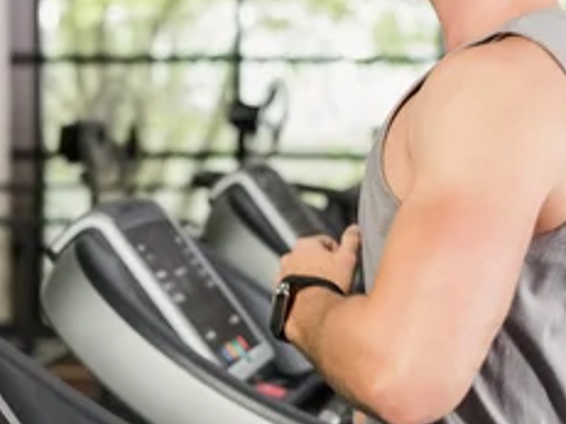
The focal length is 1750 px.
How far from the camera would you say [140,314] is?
7.18ft

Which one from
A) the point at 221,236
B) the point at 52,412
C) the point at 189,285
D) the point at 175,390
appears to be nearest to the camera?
the point at 52,412

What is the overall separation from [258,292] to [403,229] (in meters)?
1.82

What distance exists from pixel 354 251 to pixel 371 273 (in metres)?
0.05

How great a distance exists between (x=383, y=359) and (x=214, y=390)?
1092 mm

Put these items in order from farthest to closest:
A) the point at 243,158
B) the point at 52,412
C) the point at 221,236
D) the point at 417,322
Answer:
1. the point at 243,158
2. the point at 221,236
3. the point at 52,412
4. the point at 417,322

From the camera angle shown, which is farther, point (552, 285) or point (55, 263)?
point (55, 263)

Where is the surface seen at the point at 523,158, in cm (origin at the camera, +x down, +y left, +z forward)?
(-3, -15, 108)

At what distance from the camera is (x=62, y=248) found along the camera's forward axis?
226cm

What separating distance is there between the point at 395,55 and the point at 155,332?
25.3 ft

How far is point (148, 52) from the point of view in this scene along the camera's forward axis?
983 centimetres

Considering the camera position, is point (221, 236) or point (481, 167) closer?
point (481, 167)

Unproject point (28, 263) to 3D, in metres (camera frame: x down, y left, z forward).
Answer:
(0.14, 0.70, 4.80)

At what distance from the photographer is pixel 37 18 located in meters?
9.69

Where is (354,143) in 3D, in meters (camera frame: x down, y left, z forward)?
(-0.38, -0.39, 9.69)

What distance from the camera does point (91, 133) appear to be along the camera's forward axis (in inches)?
182

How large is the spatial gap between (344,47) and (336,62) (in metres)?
0.10

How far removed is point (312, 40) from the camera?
9.76 metres

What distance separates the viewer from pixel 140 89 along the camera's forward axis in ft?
32.5

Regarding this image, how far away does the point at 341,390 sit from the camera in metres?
1.13

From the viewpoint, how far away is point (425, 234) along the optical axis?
3.53ft

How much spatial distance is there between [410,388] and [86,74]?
8891mm

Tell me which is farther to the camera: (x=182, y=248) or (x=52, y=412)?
(x=182, y=248)
